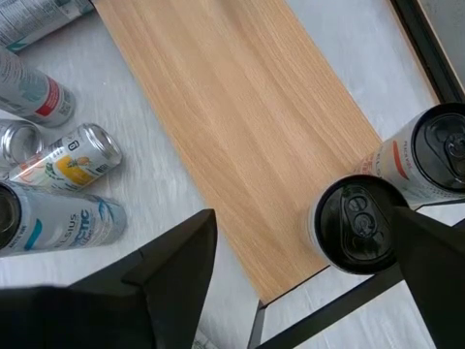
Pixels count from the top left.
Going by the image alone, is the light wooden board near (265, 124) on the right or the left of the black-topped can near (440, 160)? left
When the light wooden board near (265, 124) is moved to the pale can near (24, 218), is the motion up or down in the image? down
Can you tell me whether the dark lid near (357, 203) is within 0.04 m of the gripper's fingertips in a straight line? no
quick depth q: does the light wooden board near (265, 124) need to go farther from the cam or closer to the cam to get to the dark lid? closer
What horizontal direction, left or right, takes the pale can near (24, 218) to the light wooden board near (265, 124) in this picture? right
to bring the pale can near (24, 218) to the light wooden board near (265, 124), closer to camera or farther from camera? farther
